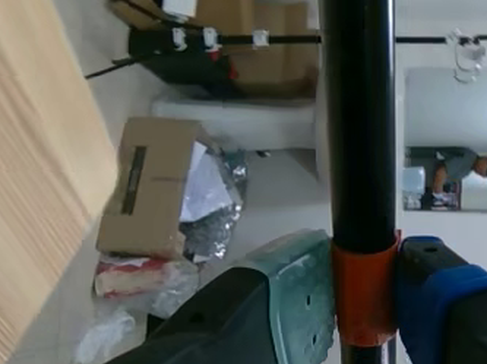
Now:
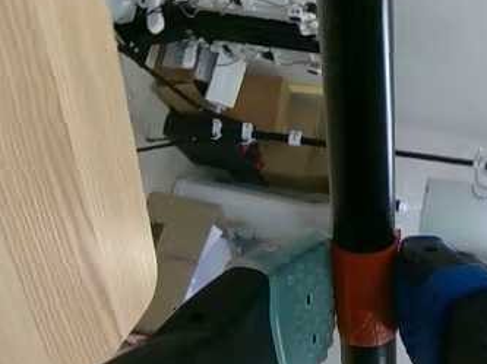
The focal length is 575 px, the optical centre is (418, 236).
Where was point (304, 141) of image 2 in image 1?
[272, 39]
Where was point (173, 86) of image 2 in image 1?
[128, 1]
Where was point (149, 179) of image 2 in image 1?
[121, 105]
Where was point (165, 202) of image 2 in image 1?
[144, 125]
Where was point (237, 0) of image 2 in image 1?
out of view
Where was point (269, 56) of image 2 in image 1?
out of view
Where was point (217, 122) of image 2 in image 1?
[177, 31]
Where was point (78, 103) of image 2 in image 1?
out of view
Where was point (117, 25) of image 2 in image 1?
out of view
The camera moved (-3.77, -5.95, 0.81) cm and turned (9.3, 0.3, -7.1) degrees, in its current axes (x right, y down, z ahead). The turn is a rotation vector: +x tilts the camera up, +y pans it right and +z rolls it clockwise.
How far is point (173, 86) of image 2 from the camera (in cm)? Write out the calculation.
In image 1: (128, 1)
Lens distortion: too large to triangulate
Depth ≈ 193.7 cm
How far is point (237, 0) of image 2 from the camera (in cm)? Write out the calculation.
In image 1: out of view, so can't triangulate
Depth ≈ 164.4 cm
